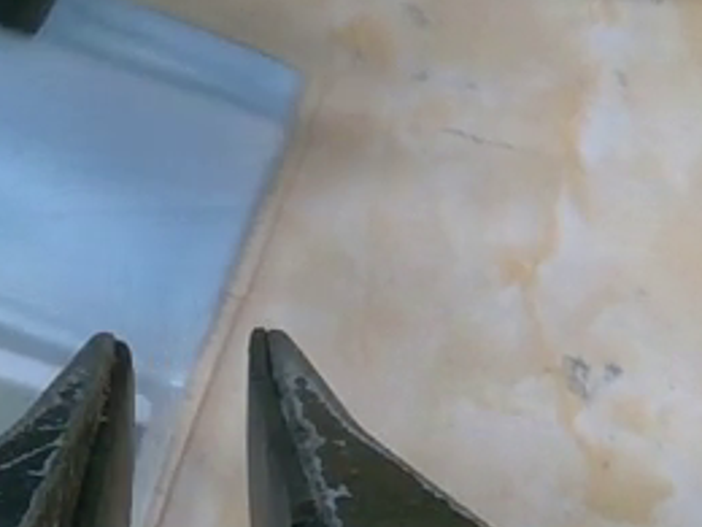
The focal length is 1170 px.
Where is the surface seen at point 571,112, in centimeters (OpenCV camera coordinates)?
(4.9, -3.4, 27.0)

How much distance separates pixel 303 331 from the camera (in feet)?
0.824

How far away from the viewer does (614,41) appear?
27.4 centimetres

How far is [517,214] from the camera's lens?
0.265 meters

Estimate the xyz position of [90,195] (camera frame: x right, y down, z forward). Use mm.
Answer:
(-54, -14, 236)

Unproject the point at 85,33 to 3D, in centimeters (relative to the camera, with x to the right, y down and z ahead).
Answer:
(-5.6, -4.8, 23.7)

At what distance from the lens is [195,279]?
24.2 centimetres

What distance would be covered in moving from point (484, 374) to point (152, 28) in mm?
103

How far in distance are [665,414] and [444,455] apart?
51 millimetres

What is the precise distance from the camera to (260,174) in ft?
0.805

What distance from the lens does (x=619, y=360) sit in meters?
0.267

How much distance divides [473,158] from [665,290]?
5.3cm

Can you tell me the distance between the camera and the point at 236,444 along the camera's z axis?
0.246 meters

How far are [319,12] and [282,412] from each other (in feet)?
0.504

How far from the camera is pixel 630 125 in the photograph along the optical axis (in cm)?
27.3

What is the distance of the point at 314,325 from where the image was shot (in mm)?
252
